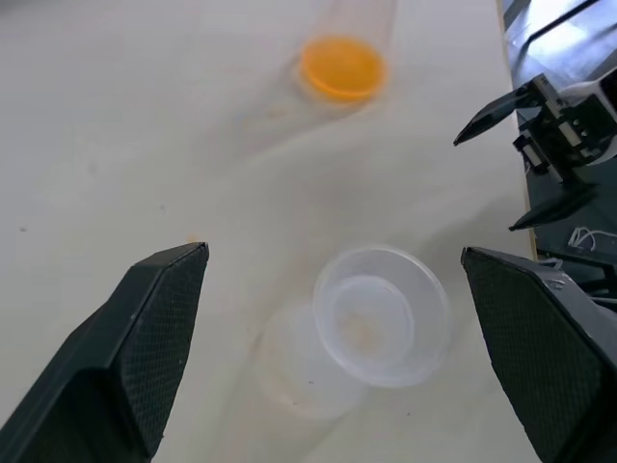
With the surface at (146, 307) as zero, what's the depth of the surface at (562, 194)? Answer in cm. Just the number.
24.3
How far would I have to move to get from the surface at (146, 307) to the surface at (267, 343) in a straight line? Answer in cm. Just the number.
23.5
20 centimeters: is the surface at (303, 79) farther than that from the camera?
Yes
Which is further off, the surface at (557, 281) or the surface at (267, 343)?
surface at (267, 343)
